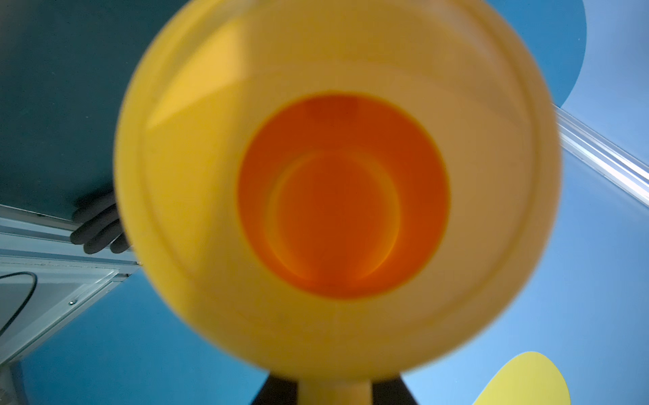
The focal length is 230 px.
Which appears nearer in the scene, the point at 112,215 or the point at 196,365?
the point at 112,215

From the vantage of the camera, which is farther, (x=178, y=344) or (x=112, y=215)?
(x=178, y=344)

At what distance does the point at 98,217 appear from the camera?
28.1 centimetres

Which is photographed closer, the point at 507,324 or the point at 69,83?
the point at 69,83

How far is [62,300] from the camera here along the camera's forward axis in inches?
14.02

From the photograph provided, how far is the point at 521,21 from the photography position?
0.37m

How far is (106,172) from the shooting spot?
10.65 inches

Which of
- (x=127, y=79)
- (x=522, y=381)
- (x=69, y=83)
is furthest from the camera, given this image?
(x=522, y=381)

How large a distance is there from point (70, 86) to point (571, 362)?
0.70 m

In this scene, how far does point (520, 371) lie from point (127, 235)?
61.8cm

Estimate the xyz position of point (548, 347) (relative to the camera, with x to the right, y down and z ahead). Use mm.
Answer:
(350, 229, 355)

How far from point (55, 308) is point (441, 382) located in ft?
2.02

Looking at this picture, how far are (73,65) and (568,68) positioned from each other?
64.7 centimetres

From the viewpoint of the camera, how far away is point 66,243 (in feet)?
0.97

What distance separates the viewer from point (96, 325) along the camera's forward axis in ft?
1.32

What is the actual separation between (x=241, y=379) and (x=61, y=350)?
33.2cm

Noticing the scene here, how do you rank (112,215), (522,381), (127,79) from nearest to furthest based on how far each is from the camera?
(127,79), (112,215), (522,381)

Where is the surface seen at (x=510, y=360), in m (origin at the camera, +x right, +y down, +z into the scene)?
(0.290, 0.247, 0.353)

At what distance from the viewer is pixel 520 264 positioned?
0.05 metres

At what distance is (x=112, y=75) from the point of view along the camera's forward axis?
213 mm

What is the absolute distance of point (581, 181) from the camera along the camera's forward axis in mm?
429

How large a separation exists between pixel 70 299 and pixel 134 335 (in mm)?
111

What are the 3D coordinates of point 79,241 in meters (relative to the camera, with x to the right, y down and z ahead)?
(-0.302, 0.059, 0.280)
